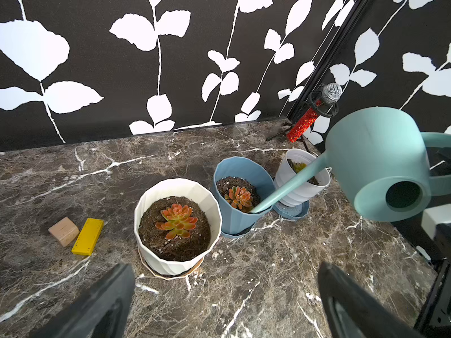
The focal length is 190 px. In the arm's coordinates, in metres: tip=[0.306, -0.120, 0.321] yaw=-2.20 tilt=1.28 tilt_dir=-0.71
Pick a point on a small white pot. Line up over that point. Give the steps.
Small white pot: at (178, 187)
Where the gripper would land: below the image
Error right in the image ≈ -0.037 m
Error up in the image ≈ 0.192 m
Image right, in the arm's axes = (cos(yaw), sin(yaw)) = (cos(-2.20), sin(-2.20)) = (-0.589, -0.808)
Image up, in the arm's axes = (-sin(yaw), cos(yaw)) = (0.808, -0.589)
Move = error right · image right + error up · image up = -0.037 · (-0.589, -0.808) + 0.192 · (0.808, -0.589) = (0.177, -0.083) m
Goal = tip + move = (0.306, -0.120) + (0.177, -0.083) = (0.483, -0.203) m
Length of the move = √(0.177² + (-0.083)²) = 0.195 m
Lined up to begin with (within 0.02 m)? 0.195 ≥ 0.02, so no
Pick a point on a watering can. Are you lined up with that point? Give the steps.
Watering can: at (376, 156)
Where the gripper would land: below the image
Error right in the image ≈ 0.231 m
Error up in the image ≈ 0.171 m
Image right, in the arm's axes = (cos(yaw), sin(yaw)) = (cos(-2.20), sin(-2.20)) = (-0.589, -0.808)
Image up, in the arm's axes = (-sin(yaw), cos(yaw)) = (0.808, -0.589)
Move = error right · image right + error up · image up = 0.231 · (-0.589, -0.808) + 0.171 · (0.808, -0.589) = (0.002, -0.287) m
Goal = tip + move = (0.306, -0.120) + (0.002, -0.287) = (0.308, -0.407) m
Length of the move = √(0.002² + (-0.287)²) = 0.287 m
Lined up (within 0.02 m)? 0.287 ≥ 0.02, so no
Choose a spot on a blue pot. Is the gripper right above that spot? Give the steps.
Blue pot: at (235, 167)
Where the gripper would land: below the image
Error right in the image ≈ 0.079 m
Error up in the image ≈ 0.280 m
Image right, in the arm's axes = (cos(yaw), sin(yaw)) = (cos(-2.20), sin(-2.20)) = (-0.589, -0.808)
Image up, in the arm's axes = (-sin(yaw), cos(yaw)) = (0.808, -0.589)
Move = error right · image right + error up · image up = 0.079 · (-0.589, -0.808) + 0.280 · (0.808, -0.589) = (0.180, -0.229) m
Goal = tip + move = (0.306, -0.120) + (0.180, -0.229) = (0.486, -0.349) m
Length of the move = √(0.180² + (-0.229)²) = 0.291 m
Lined up (within 0.02 m)? 0.291 ≥ 0.02, so no
